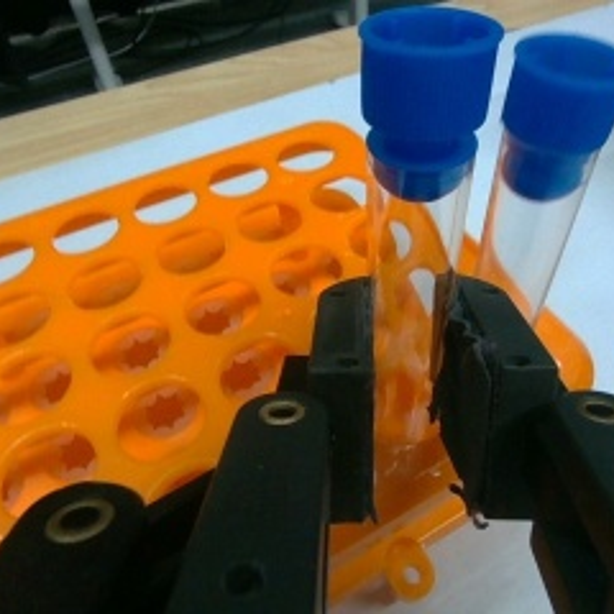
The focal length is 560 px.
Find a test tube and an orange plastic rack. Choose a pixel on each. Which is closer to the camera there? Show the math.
Test tube: pixel (571, 78), depth ≈ 7.0 cm
Orange plastic rack: pixel (44, 356), depth ≈ 12.4 cm
Compare the depths: 7.0 < 12.4
Closer to the camera: test tube
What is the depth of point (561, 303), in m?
0.194
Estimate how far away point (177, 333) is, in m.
0.128
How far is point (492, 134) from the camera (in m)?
0.263
